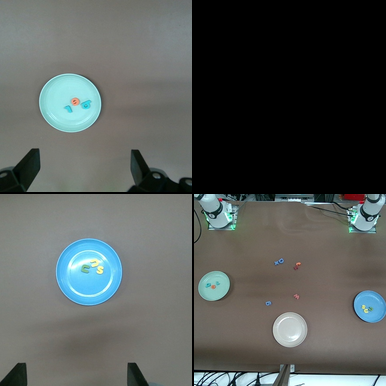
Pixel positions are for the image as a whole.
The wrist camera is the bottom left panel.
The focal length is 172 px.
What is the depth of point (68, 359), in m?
0.568
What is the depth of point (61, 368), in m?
0.571
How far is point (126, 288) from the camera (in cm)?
54.3
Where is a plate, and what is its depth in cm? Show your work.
Position in the image: (78, 290)
Endpoints: (55, 272), (122, 272)
Span in pixels = 122 - 55 = 67 px
True span ≈ 19.9 cm
Distance = focal length × true span / span in pixels = 172 × 19.9 / 67 = 51.1 cm
